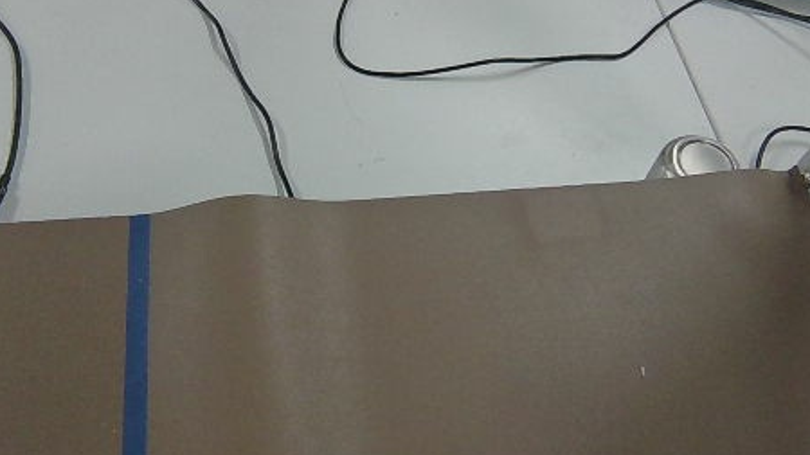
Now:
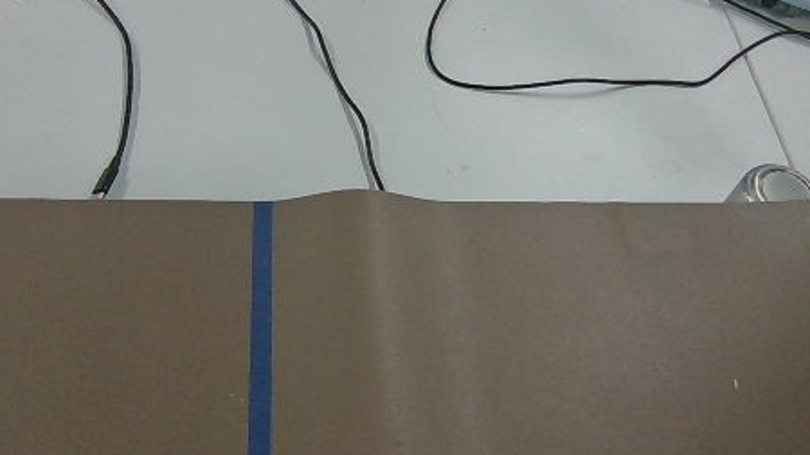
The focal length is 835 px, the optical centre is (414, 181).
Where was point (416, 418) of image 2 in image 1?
[303, 434]
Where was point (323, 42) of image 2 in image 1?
[225, 38]
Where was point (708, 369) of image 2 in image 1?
[614, 358]
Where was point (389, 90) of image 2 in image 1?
[296, 84]
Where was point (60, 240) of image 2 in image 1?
out of view
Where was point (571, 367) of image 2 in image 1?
[469, 368]
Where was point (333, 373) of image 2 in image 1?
[214, 393]
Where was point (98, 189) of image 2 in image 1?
out of view
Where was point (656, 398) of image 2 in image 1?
[558, 393]
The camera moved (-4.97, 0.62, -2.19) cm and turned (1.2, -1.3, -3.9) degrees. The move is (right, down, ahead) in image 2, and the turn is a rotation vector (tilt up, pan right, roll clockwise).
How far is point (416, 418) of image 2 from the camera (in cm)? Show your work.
Match in image 1: (303, 434)
Lens distortion: small
Corrected for the turn = (303, 434) rotated by (-1.2, 1.3, 3.9) degrees = (304, 445)
Shift in x = 304 - 416 = -112 px
Pixels from centre = 304 - 414 = -110 px
Depth = (focal length · move right - pixels from centre · move ahead) / shift = (835 · (-4.97) - (-110) · (-2.19)) / (-112) = (-4149.95 - 240.9) / (-112) = -4390.85 / (-112) = 39.2 cm
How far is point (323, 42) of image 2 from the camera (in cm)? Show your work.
Match in image 1: (225, 38)
Lens distortion: small
Corrected for the turn = (225, 38) rotated by (-1.2, 1.3, 3.9) degrees = (255, 45)
Shift in x = 255 - 323 = -68 px
Pixels from centre = 255 - 414 = -159 px
Depth = (focal length · move right - pixels from centre · move ahead) / shift = (835 · (-4.97) - (-159) · (-2.19)) / (-68) = (-4149.95 - 348.21) / (-68) = -4498.16 / (-68) = 66.1 cm
